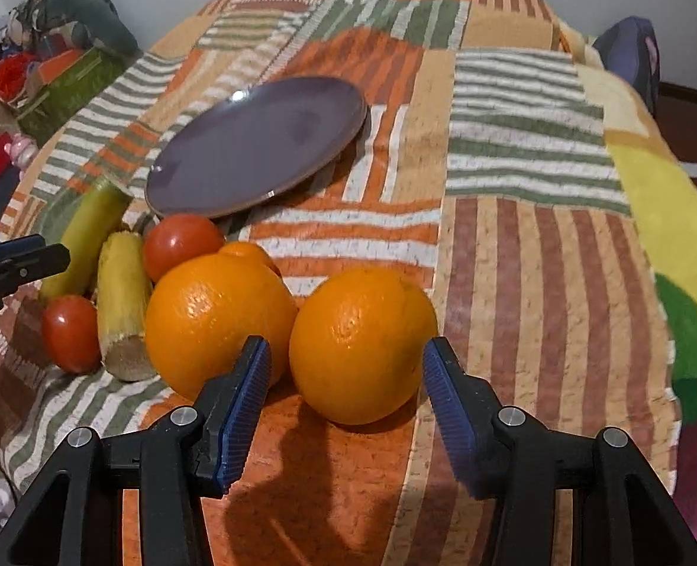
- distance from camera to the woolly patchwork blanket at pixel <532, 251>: 17.0 cm.
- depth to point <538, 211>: 18.2 cm.
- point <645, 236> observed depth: 17.0 cm.
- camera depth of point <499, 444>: 7.1 cm.
